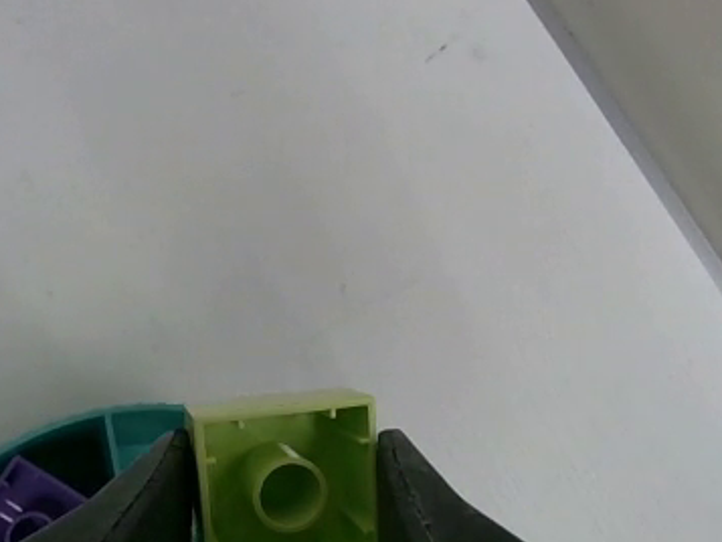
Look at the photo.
estimated depth of the spot at column 403, row 77: 0.39 m
the lime green brick @ column 286, row 492 depth estimate: 0.14 m
depth of the spot at column 395, row 23: 0.39 m
the lime green brick @ column 286, row 492 distance from the spot at column 718, row 29: 0.34 m
